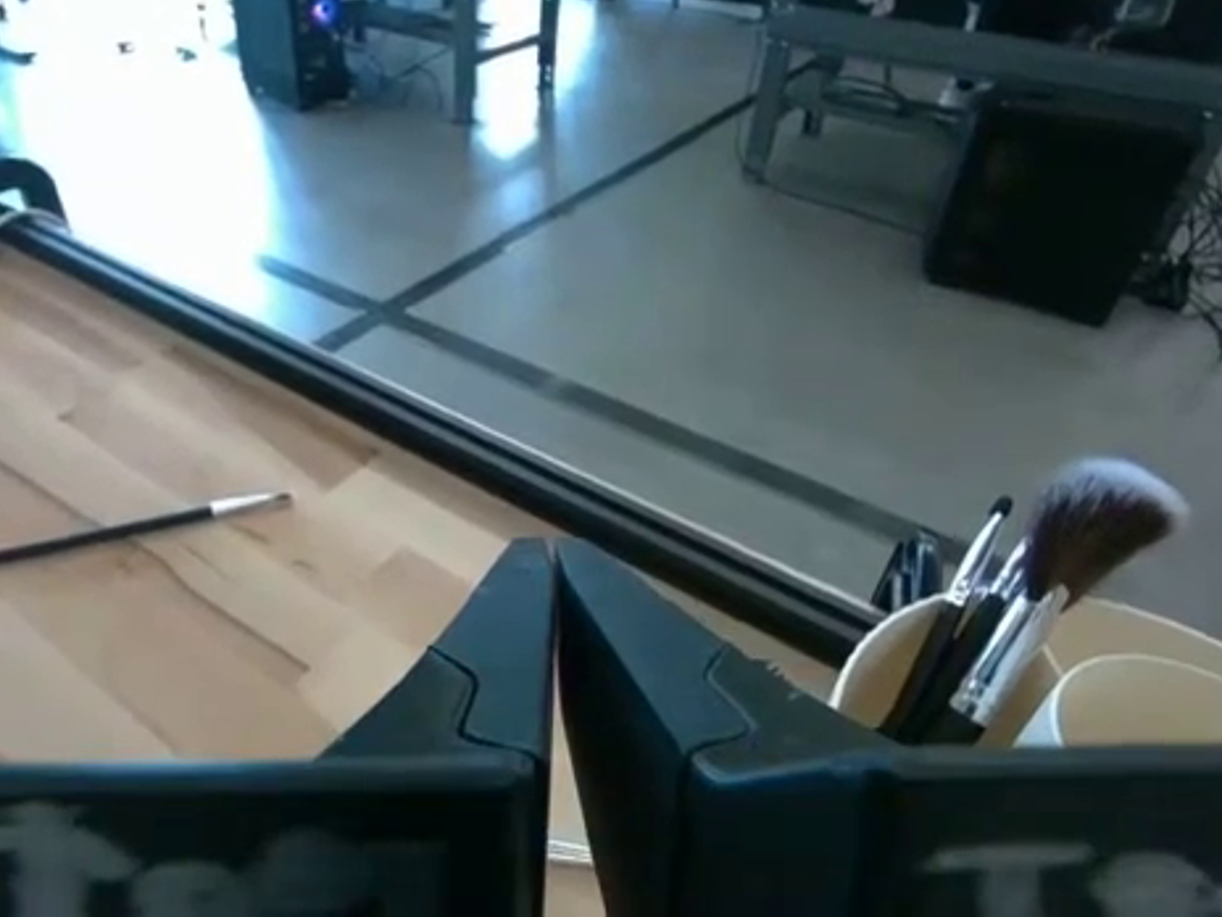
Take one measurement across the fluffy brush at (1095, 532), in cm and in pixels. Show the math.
Real size ≈ 2.8 cm
Opposite edges: (1056, 477), (1118, 565)
Apparent size = √((1118 - 1056)² + (565 - 477)²) = 108 px
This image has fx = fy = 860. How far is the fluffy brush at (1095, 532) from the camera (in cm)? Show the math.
Distance from the camera = focal length · real size / apparent size = 860 · 2.8 / 108 = 22.3 cm
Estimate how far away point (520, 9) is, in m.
3.649
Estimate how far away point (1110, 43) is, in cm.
217.8
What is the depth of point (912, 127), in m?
2.676
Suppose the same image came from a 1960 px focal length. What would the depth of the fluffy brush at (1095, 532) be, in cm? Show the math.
Distance from the camera = focal length · real size / apparent size = 1960 · 2.8 / 108 = 50.8 cm
